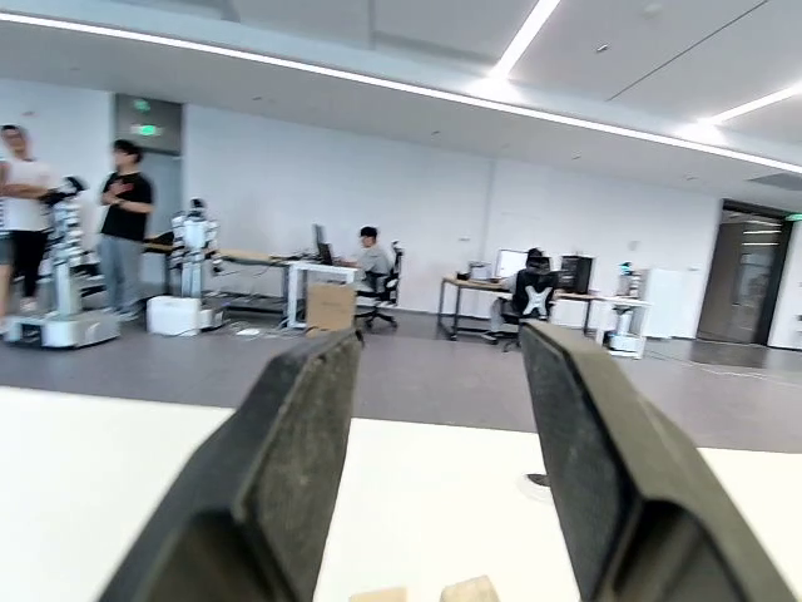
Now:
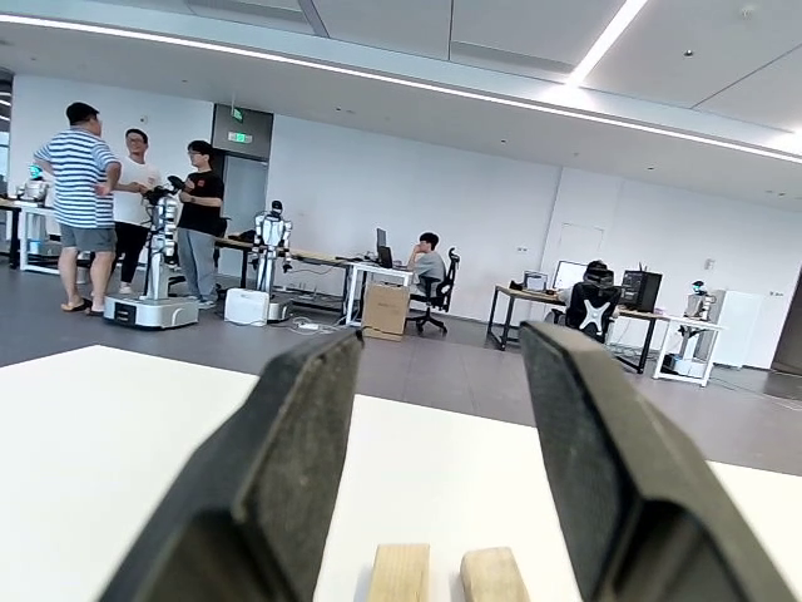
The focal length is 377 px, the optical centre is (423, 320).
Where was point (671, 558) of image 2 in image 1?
on the gripper
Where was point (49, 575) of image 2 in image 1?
out of view
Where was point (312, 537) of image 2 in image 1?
on the gripper
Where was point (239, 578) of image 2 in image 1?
on the gripper
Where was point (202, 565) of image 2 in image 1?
on the gripper
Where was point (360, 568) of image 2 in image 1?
out of view
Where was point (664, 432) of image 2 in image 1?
on the gripper
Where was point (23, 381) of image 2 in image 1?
out of view
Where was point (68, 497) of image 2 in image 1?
out of view
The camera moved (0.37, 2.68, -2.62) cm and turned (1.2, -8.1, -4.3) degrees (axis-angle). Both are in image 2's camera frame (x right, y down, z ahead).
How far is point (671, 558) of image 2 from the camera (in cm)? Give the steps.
Match in image 1: it moves with the camera, so can't triangulate
Depth ≈ 5.1 cm
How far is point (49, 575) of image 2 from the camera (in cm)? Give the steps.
Match in image 1: out of view, so can't triangulate
Depth ≈ 20.9 cm
